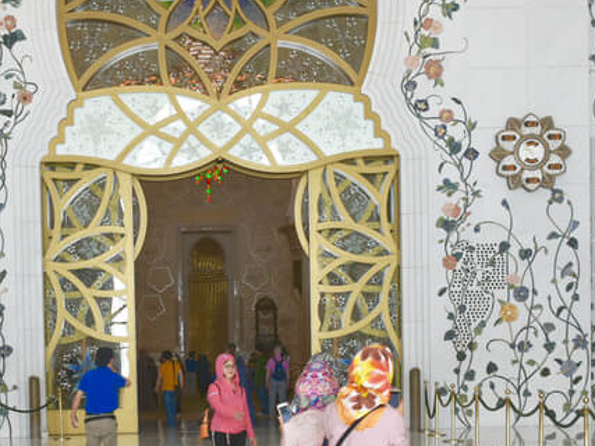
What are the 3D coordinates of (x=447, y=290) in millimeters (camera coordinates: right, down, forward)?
(1298, 588, 10192)

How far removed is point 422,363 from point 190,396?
7083 millimetres

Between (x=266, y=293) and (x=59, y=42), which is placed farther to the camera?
(x=266, y=293)

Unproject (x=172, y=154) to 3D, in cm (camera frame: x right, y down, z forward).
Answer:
(-111, -61, 1028)

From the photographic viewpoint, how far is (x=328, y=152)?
1039cm

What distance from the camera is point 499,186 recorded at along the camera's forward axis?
1025cm

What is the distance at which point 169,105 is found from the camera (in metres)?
10.4

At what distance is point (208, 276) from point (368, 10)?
24.3ft

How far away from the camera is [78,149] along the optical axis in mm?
10214

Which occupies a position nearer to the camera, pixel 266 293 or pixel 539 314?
pixel 539 314

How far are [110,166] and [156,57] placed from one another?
1082 mm

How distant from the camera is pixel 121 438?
33.5 ft

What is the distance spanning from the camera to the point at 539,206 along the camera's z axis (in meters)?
10.3

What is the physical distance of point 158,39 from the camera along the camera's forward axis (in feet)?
34.2

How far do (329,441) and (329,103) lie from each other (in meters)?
6.81

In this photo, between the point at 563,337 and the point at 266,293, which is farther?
the point at 266,293

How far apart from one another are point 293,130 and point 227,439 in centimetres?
448

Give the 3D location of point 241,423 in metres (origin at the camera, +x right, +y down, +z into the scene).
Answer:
(-0.31, 1.10, 6.37)

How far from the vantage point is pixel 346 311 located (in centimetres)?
1030

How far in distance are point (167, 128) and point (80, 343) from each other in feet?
6.75

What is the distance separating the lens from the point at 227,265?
668 inches
